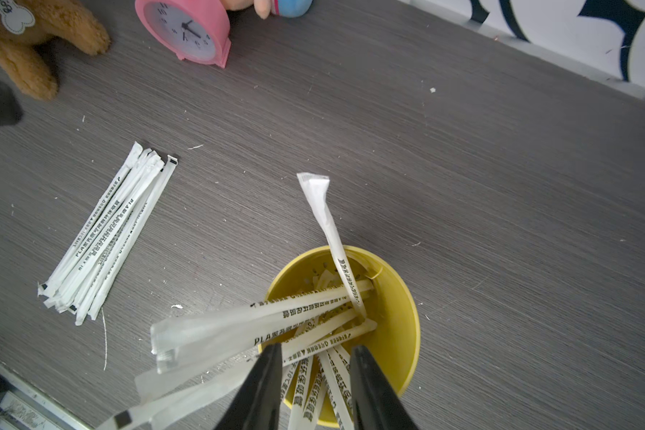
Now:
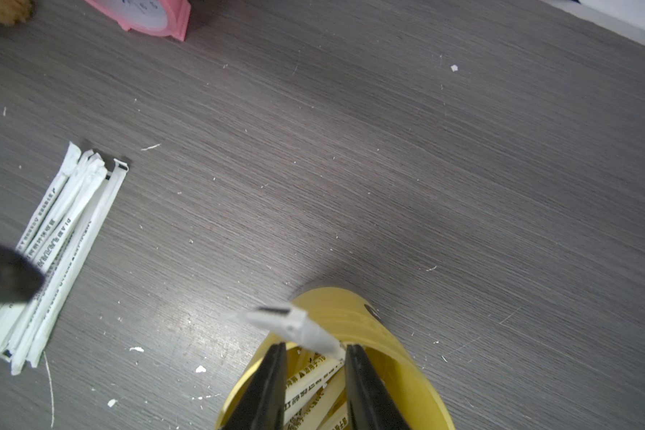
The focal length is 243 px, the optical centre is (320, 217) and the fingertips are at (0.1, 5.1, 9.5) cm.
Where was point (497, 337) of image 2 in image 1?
[470, 300]
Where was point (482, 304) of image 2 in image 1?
[457, 273]
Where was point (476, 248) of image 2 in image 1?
[452, 228]
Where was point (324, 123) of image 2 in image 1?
[331, 130]
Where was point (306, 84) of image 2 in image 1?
[317, 101]
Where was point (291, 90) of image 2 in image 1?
[306, 105]
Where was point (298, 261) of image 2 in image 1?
[309, 236]
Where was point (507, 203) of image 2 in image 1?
[476, 193]
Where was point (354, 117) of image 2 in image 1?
[355, 126]
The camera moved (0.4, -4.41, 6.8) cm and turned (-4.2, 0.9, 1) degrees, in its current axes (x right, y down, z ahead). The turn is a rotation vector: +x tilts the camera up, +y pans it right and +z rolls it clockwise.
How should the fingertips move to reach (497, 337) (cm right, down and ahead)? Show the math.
Same point in image 1: (470, 300)
Lens distortion: small
With the camera's turn undone = (470, 300) rotated by (4.2, -0.9, -1) degrees = (463, 277)
Parallax in y = 277 - 337 = -60 px
Pixels from centre = 277 - 217 = 60 px
Depth = (focal length * move down - pixels from centre * move ahead) / parallax = (243 * (-4.41) - 60 * 6.8) / (-60) = (-1071.63 - 408) / (-60) = -1479.63 / (-60) = 24.7 cm
Right of the camera ≈ 18.1 cm
Down from the camera ≈ 11.4 cm
Offset = (right, down, depth) - fingertips = (18.1, 11.4, 24.7) - (0.1, 5.1, 9.5) = (18.0, 6.3, 15.2) cm
Between the fingers? no
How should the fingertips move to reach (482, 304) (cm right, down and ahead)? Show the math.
Same point in image 1: (457, 273)
Lens distortion: small
With the camera's turn undone = (457, 273) rotated by (4.2, -0.9, -1) degrees = (451, 252)
Parallax in y = 252 - 304 = -52 px
Pixels from centre = 252 - 217 = 35 px
Depth = (focal length * move down - pixels from centre * move ahead) / parallax = (243 * (-4.41) - 35 * 6.8) / (-52) = (-1071.63 - 238) / (-52) = -1309.63 / (-52) = 25.2 cm
Right of the camera ≈ 16.9 cm
Down from the camera ≈ 8.4 cm
Offset = (right, down, depth) - fingertips = (16.9, 8.4, 25.2) - (0.1, 5.1, 9.5) = (16.8, 3.3, 15.7) cm
Between the fingers? no
